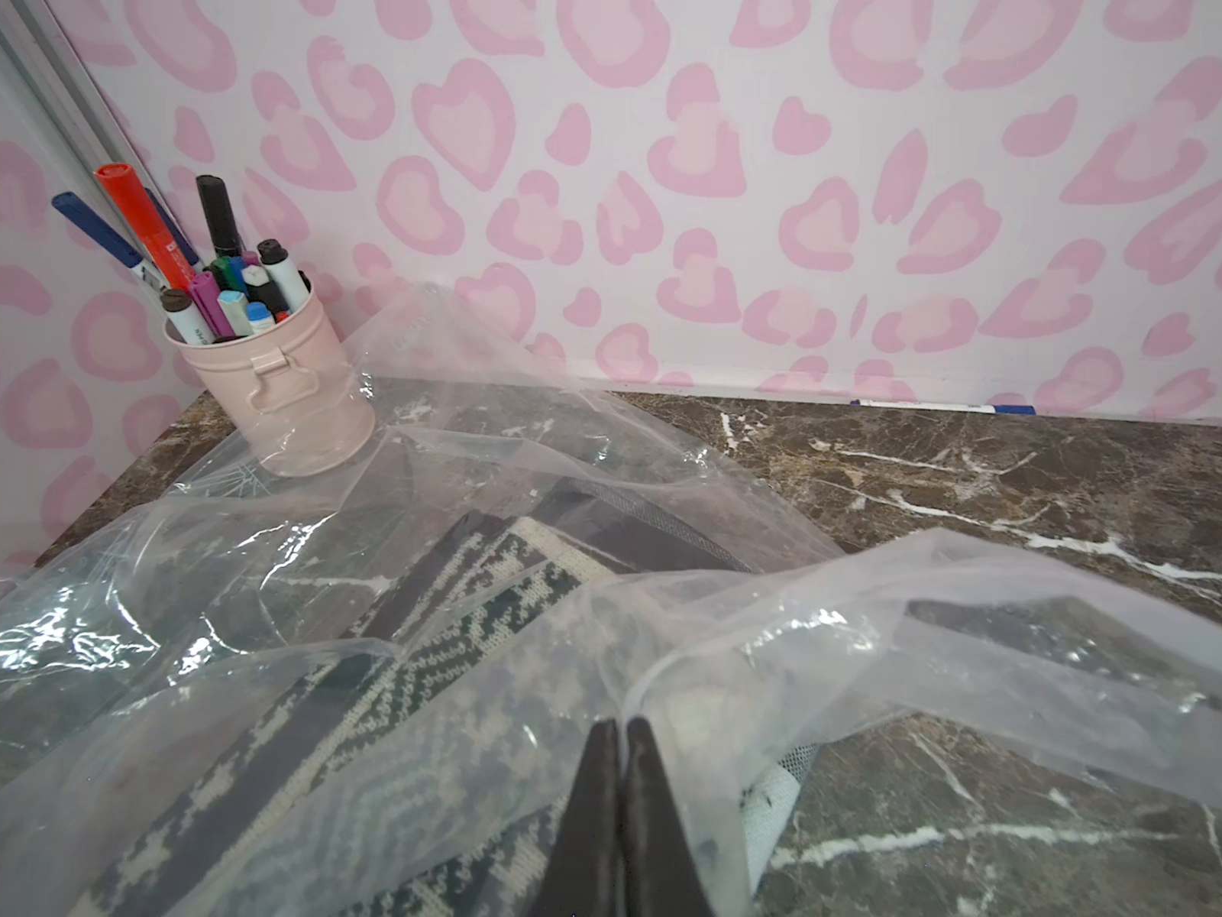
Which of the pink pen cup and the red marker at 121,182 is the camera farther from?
The pink pen cup.
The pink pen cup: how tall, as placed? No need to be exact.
~11 cm.
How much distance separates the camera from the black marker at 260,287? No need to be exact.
~32 cm.
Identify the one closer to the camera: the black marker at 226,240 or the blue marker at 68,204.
The blue marker.
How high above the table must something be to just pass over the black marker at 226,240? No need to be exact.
~18 cm.
